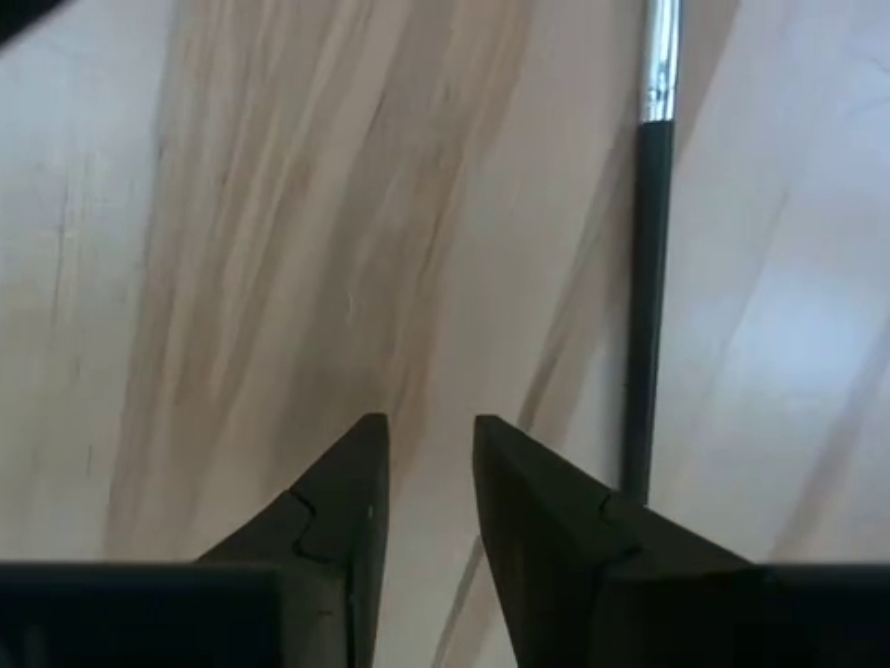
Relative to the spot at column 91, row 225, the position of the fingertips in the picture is lower.
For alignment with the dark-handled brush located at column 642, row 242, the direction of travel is right.
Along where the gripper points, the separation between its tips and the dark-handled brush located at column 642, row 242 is 3 cm.
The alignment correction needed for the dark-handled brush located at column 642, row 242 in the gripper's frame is 5 cm right and 3 cm up.
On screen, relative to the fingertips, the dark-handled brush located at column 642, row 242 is higher.
